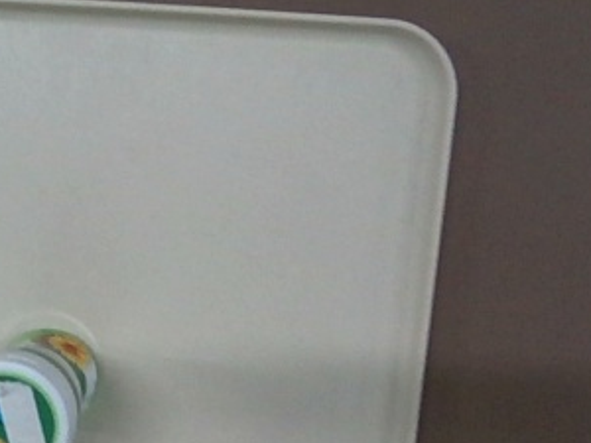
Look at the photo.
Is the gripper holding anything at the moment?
No gripper fingers are visible in the photo, and nothing is seen being held.

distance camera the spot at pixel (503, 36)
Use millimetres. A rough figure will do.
390

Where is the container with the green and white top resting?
On the pale tray

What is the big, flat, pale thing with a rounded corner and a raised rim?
It is a tray, only partly in view.

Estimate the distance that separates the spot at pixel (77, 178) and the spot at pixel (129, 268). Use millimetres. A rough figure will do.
52

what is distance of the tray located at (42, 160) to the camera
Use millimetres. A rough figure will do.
370

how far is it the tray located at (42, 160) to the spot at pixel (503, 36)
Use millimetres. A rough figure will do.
231

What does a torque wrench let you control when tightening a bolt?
How much torque is applied

